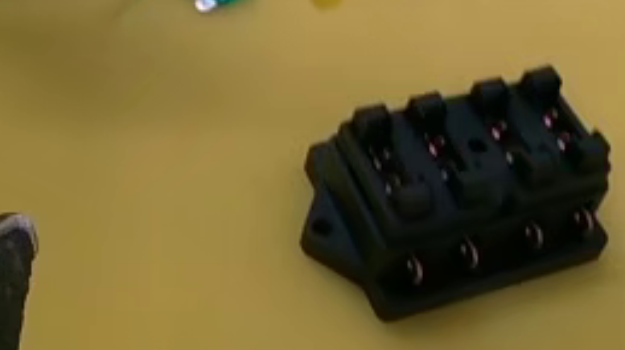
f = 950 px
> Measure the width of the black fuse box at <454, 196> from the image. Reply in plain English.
The width across the black fuse box at <454, 196> works out to 4.9 centimetres.
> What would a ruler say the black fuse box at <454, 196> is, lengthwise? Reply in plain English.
The overall length of the black fuse box at <454, 196> works out to 7.5 centimetres.
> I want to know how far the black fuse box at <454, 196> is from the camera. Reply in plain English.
From the viewpoint of this photo, the black fuse box at <454, 196> is 21.6 centimetres away.
